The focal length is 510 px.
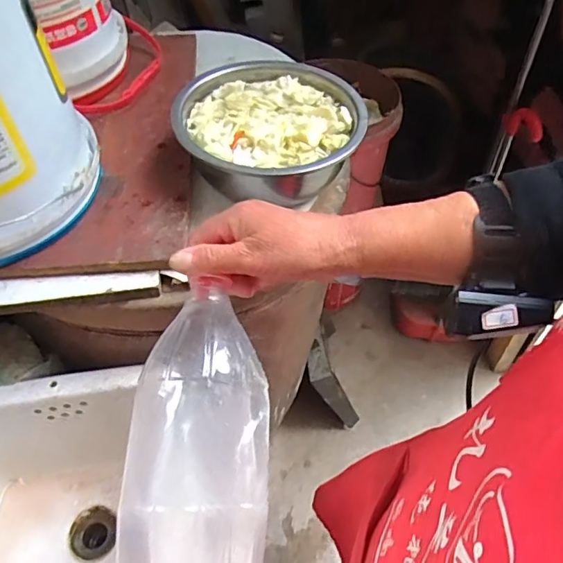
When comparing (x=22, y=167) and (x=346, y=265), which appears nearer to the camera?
(x=346, y=265)

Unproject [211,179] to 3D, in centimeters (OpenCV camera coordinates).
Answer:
(-8.4, -12.3, 61.3)

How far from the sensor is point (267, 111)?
0.628 meters

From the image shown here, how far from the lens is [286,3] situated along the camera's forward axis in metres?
1.565

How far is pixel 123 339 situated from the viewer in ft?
2.022

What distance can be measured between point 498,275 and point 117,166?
468mm

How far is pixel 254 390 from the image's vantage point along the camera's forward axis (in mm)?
355

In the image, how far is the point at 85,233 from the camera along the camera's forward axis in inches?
22.22

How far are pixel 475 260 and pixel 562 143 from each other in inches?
34.48

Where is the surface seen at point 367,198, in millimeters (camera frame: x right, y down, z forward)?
(196, -188, 1161)

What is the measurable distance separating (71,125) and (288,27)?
1.239 metres

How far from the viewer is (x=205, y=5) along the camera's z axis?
1611mm

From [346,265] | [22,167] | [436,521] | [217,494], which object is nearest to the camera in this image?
[436,521]

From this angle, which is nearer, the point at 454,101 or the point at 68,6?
the point at 68,6

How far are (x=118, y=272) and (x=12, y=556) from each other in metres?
0.415

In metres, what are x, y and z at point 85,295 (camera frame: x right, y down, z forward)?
(-0.204, 0.014, 0.533)

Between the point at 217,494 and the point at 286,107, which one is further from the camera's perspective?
the point at 286,107

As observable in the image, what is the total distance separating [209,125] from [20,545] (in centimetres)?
58.9

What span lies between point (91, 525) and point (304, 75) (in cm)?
66.1

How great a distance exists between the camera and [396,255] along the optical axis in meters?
0.354

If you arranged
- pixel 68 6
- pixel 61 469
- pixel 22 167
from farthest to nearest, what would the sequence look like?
pixel 61 469
pixel 68 6
pixel 22 167

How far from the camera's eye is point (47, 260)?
54.3 cm

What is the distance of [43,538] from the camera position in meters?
0.671
